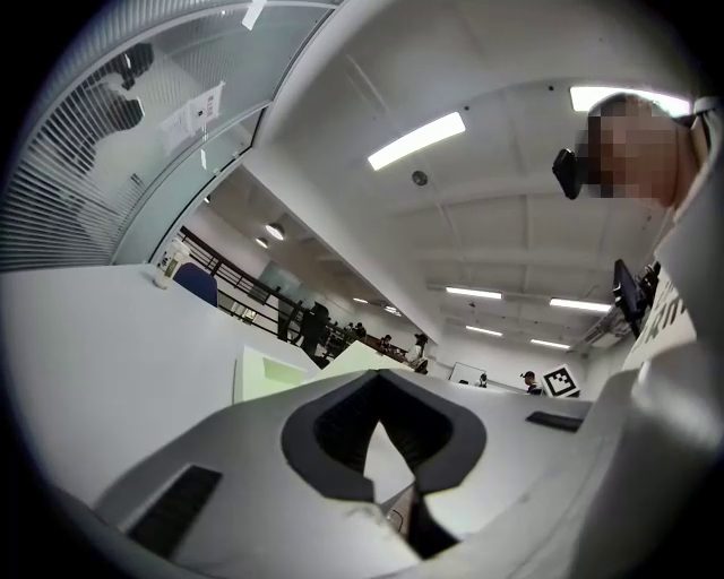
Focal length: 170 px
Question: Can you tell how far the point at <304, 136> is from the camera? A rough figure will do.
Answer: 2.1 m, roughly.

Question: Can you tell how far the point at <375, 144> is from the camera? A rough figure will do.
Answer: 2.1 m, roughly.

Question: Can you tell how far the point at <344, 301> is from the camera? A rough figure will do.
Answer: 6.2 m, roughly.

Question: Can you tell how far the point at <396, 207> is from the camera? A rough figure will do.
Answer: 3.3 m, roughly.

Question: Can you tell how far the point at <431, 135> is from the camera? A rough figure will do.
Answer: 1.2 m, roughly.

